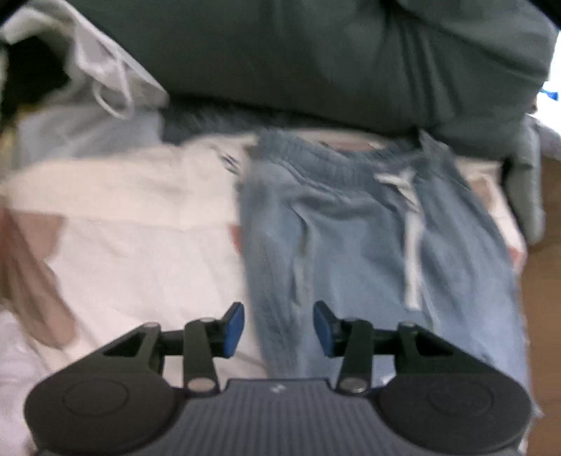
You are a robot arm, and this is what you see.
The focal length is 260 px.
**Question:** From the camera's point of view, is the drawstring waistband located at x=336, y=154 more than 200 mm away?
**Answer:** Yes.

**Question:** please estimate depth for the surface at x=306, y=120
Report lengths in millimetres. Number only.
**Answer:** 317

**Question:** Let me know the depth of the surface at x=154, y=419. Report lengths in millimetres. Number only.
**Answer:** 44

